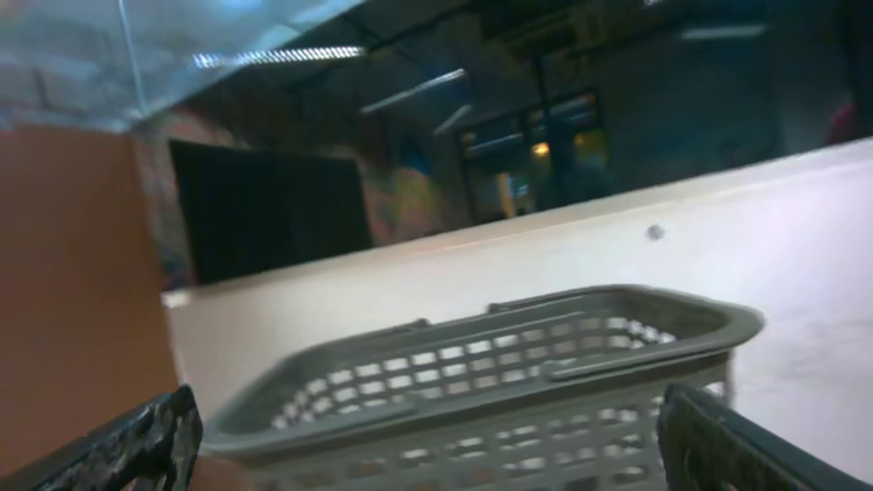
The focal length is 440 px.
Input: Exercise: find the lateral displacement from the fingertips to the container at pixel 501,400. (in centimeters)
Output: Right 4.4 centimeters.
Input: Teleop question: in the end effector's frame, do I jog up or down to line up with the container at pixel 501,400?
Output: Down.
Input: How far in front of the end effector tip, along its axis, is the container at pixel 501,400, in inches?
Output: About 5.8 inches.
